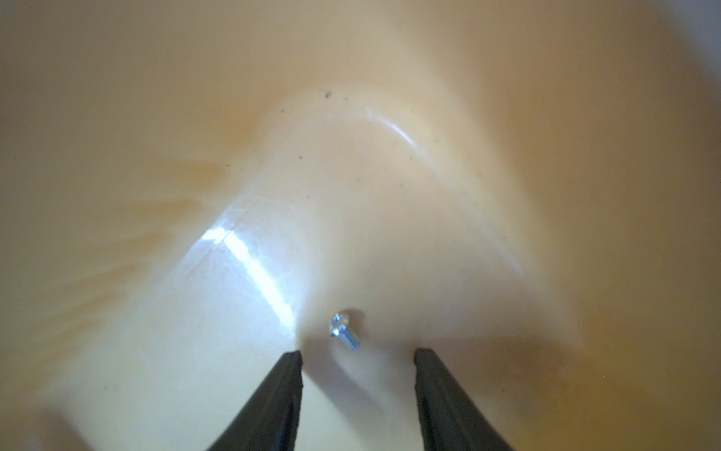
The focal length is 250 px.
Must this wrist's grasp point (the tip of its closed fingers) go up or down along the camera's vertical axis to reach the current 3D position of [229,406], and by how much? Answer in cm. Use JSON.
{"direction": "down", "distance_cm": 2.6}

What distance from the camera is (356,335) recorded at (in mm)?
104

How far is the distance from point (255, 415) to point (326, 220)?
0.191ft

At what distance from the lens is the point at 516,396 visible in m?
0.106

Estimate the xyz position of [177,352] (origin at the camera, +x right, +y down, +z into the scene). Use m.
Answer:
(-0.077, 0.052, 0.108)

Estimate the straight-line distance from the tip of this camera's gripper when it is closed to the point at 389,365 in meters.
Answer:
0.018

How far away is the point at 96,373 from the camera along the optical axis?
0.111 meters

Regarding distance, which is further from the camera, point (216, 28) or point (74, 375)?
point (74, 375)

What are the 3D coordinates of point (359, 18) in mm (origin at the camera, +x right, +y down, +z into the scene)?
(1, -62, 83)

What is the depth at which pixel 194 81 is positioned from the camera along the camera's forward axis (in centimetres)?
8.9

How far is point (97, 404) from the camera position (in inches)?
4.48

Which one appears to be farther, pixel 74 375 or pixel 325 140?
pixel 74 375

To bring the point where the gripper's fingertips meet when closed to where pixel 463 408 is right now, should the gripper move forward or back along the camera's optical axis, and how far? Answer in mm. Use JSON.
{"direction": "back", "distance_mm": 30}

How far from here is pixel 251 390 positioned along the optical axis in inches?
4.36

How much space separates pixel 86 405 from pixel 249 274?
3.92 inches

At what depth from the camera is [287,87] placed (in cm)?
8.8

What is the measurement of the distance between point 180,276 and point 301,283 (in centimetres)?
4.9

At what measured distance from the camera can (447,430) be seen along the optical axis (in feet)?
0.215

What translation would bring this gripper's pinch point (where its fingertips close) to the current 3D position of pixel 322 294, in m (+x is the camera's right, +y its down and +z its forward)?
(-0.014, -0.023, 0.007)

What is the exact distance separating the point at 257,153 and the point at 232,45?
3.4cm

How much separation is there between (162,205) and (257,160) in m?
0.042

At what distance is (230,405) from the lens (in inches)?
4.42

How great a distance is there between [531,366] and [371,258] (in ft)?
0.256

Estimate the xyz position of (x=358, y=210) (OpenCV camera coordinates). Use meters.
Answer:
(0.001, -0.004, 0.095)

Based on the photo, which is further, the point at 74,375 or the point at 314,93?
the point at 74,375
